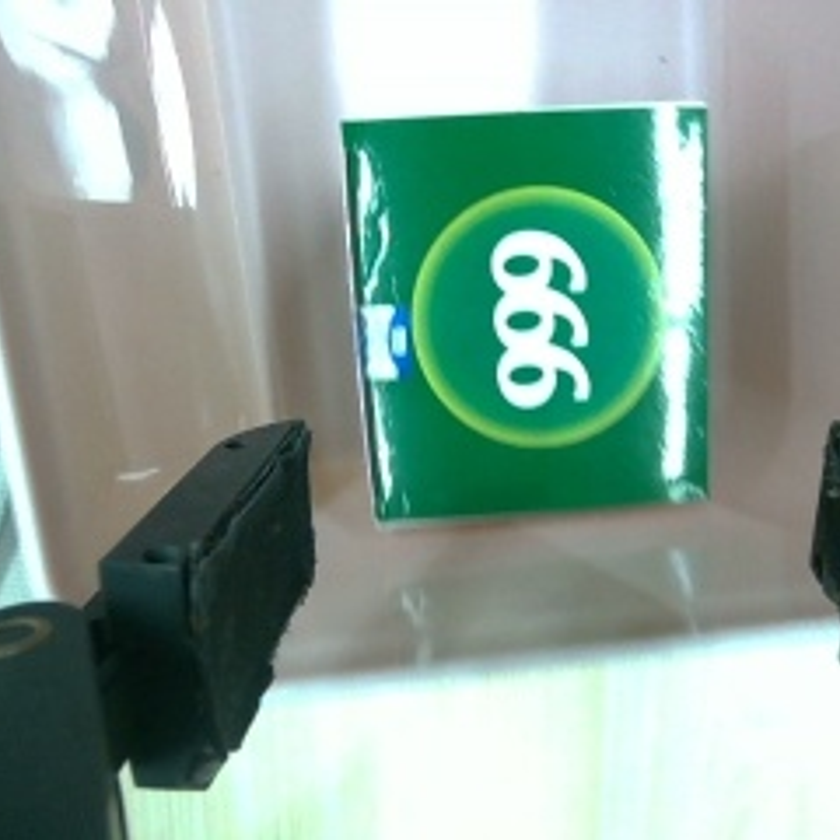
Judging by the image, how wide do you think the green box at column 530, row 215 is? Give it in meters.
0.072 meters
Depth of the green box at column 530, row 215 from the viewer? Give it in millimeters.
154 millimeters
